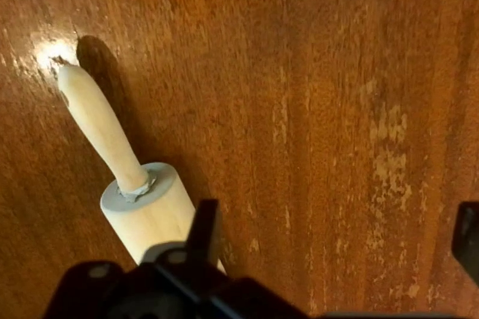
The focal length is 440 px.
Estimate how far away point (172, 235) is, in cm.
31.7
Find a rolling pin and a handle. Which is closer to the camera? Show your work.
Rolling pin: pixel (147, 206), depth ≈ 29.8 cm
Handle: pixel (86, 101), depth ≈ 27.0 cm
Comparison: 27.0 < 29.8
Closer to the camera: handle
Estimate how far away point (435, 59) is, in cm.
32.7
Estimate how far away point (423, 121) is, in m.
0.354
